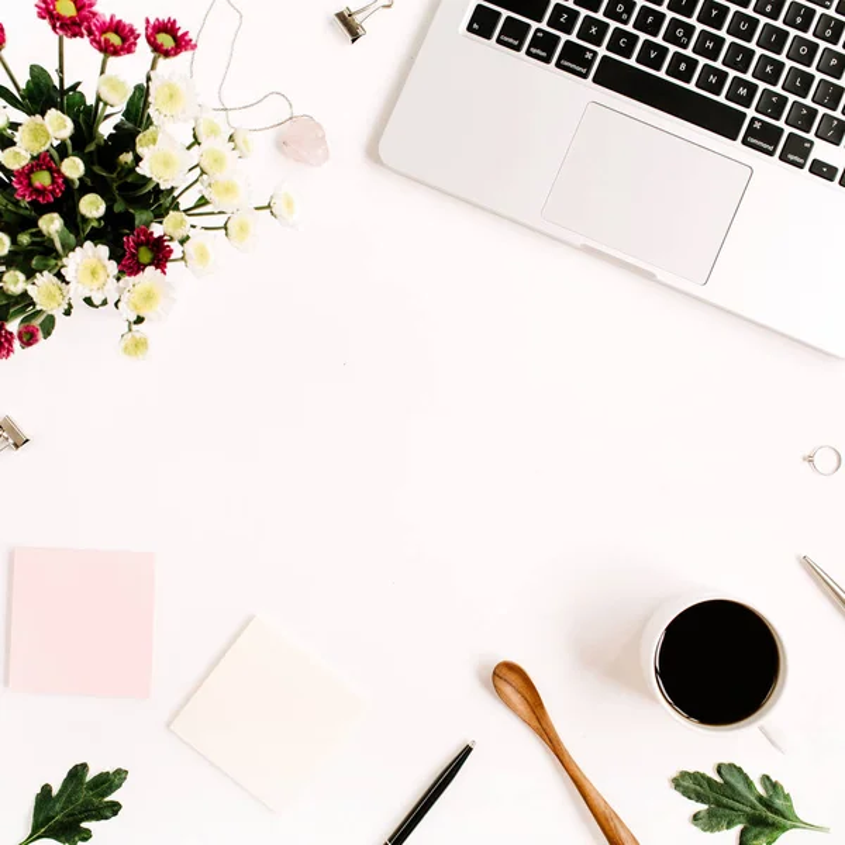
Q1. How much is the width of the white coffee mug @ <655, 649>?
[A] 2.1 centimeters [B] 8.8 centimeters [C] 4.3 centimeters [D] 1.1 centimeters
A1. B

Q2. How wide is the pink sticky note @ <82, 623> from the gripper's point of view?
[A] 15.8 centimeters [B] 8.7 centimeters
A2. B

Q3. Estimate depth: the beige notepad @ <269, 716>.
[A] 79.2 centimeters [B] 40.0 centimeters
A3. A

